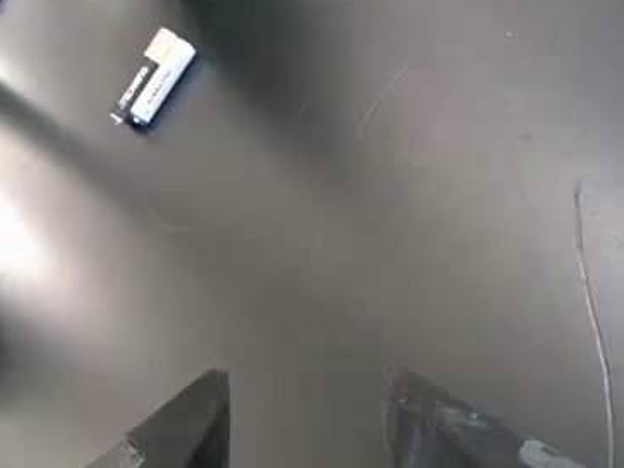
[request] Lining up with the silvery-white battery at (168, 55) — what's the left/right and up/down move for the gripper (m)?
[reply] left 0.047; up 0.072
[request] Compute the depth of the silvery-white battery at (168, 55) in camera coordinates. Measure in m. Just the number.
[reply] 0.262
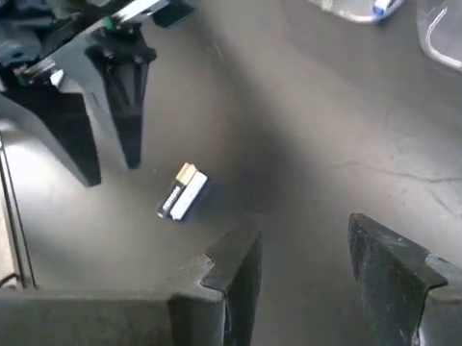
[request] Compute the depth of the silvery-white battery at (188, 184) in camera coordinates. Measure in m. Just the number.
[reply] 0.259
